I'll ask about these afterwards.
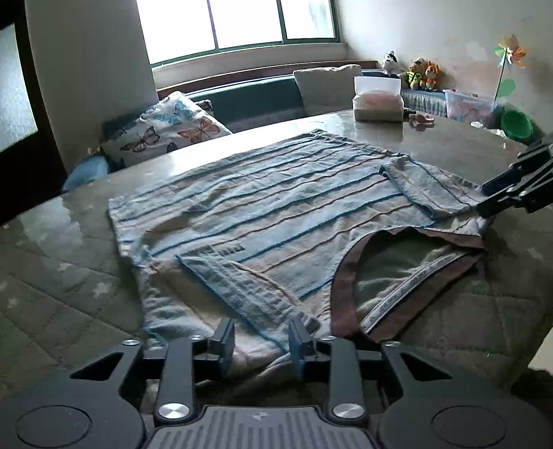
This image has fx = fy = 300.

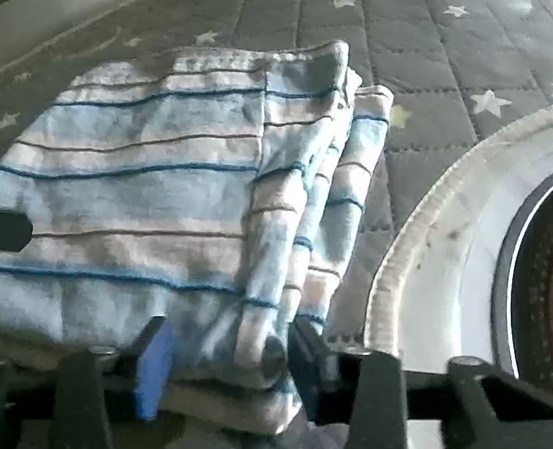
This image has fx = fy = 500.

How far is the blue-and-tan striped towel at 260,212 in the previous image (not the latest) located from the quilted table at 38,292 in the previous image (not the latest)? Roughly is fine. The distance of the blue-and-tan striped towel at 260,212 in the previous image (not the latest) from the quilted table at 38,292 in the previous image (not the latest) is about 29 cm.
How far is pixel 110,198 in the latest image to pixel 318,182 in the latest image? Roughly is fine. Pixel 110,198 in the latest image and pixel 318,182 in the latest image sit about 10 cm from each other.
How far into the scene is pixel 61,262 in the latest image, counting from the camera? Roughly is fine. Looking through the camera, pixel 61,262 in the latest image is about 21 cm away.
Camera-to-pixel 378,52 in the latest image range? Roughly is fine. Pixel 378,52 in the latest image lies at roughly 35 cm from the camera.
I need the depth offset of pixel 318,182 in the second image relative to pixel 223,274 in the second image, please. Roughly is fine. Compared with pixel 223,274 in the second image, pixel 318,182 in the second image is farther from the lens by 4 cm.
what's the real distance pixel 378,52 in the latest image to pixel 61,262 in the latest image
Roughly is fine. The real-world distance between pixel 378,52 in the latest image and pixel 61,262 in the latest image is approximately 27 cm.
